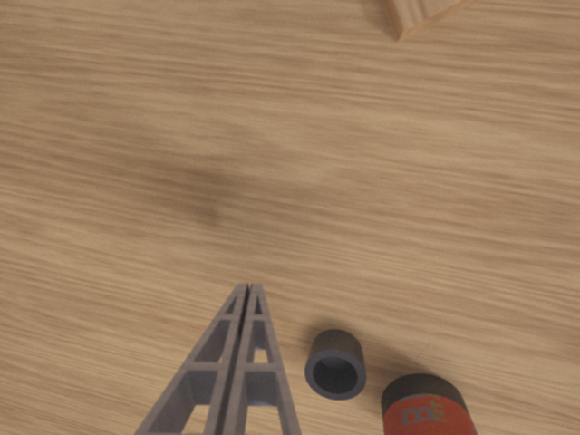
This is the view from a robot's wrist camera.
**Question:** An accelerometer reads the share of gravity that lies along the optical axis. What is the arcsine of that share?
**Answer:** 71°

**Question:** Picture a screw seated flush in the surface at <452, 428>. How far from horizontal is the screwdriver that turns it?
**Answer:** 0°

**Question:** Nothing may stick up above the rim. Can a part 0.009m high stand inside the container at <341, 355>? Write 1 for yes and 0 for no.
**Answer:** 1

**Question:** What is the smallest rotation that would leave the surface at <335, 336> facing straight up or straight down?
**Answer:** 85°

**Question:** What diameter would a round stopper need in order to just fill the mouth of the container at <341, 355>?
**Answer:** 0.024m

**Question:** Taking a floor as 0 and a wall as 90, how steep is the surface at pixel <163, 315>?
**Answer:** 0°

